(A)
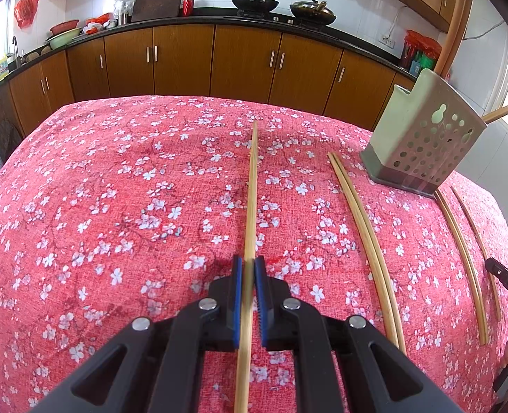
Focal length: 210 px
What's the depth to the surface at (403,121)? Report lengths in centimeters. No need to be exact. 17
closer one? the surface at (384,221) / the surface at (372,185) surface at (384,221)
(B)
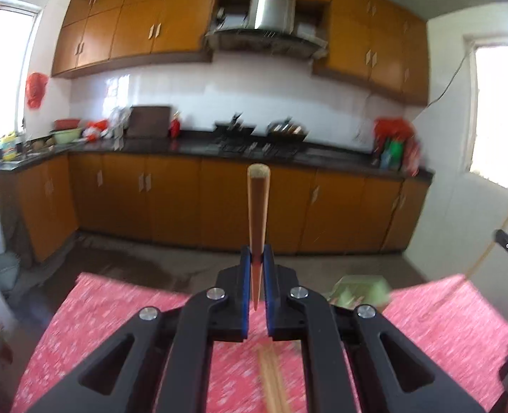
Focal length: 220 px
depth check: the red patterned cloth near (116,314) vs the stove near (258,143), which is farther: stove
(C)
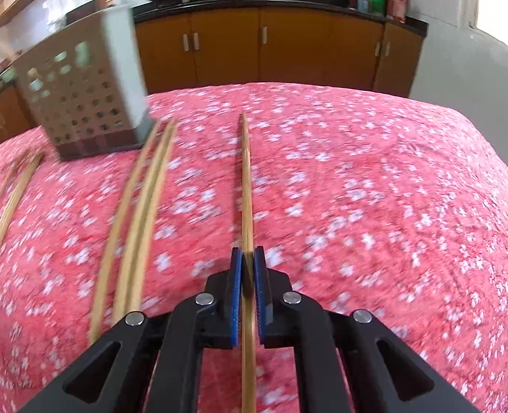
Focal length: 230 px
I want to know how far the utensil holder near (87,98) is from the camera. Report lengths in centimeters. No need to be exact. 15
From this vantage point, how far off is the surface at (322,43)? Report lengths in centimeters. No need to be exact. 106
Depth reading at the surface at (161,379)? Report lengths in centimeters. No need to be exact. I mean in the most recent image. 4
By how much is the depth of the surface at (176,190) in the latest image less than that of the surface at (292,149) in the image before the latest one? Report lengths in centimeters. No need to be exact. 147
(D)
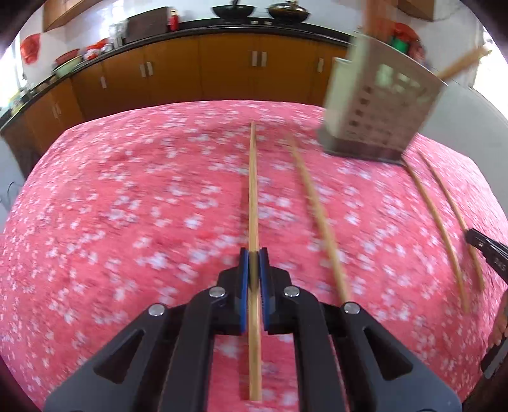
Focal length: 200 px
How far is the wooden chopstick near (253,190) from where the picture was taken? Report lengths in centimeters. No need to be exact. 16
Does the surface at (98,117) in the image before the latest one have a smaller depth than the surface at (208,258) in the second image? yep
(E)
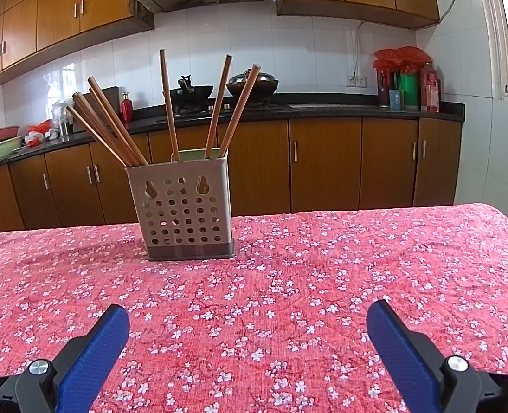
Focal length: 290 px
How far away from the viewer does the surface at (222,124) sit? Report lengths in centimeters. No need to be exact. 149
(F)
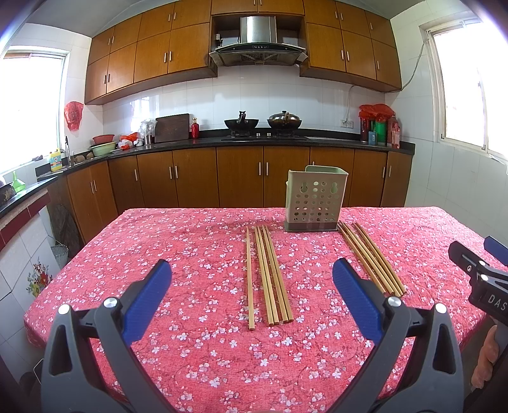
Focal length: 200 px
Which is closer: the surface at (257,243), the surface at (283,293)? surface at (283,293)
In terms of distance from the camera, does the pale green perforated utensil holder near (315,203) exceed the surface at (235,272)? yep
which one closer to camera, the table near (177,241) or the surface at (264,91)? table near (177,241)
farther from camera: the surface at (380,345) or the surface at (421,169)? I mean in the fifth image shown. surface at (421,169)
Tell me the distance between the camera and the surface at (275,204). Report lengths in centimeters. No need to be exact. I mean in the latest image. 171
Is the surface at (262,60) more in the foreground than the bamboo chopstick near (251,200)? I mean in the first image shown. nope
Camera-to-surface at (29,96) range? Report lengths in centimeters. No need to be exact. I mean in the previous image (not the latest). 185
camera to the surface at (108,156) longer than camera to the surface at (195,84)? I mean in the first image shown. nope
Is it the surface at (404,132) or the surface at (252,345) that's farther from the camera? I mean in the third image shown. surface at (404,132)
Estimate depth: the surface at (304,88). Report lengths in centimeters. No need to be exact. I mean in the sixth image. 182
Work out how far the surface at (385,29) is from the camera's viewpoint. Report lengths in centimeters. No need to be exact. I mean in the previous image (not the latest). 179
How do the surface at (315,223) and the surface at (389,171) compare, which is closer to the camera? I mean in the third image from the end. surface at (315,223)
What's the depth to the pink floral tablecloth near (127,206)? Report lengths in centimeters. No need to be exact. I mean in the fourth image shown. 15
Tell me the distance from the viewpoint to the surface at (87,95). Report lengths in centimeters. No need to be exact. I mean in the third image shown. 15
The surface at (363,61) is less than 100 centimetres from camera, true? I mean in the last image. nope
